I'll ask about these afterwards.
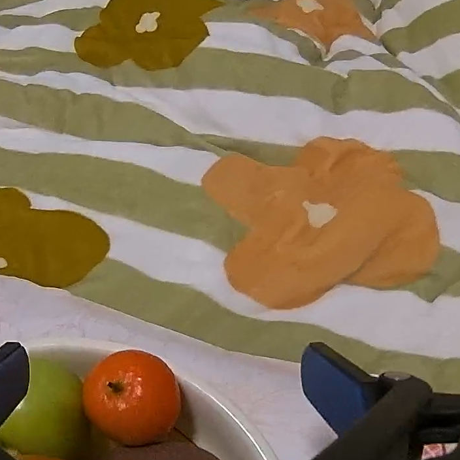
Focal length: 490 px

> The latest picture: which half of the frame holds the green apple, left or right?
Left.
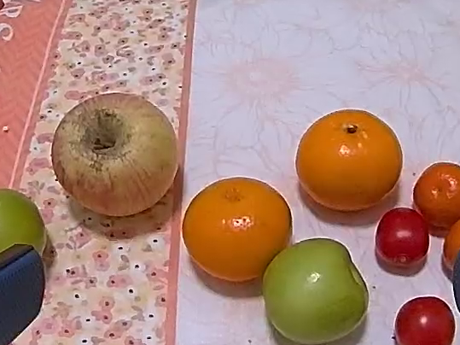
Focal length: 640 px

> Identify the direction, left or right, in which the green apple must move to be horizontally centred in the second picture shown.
Left.
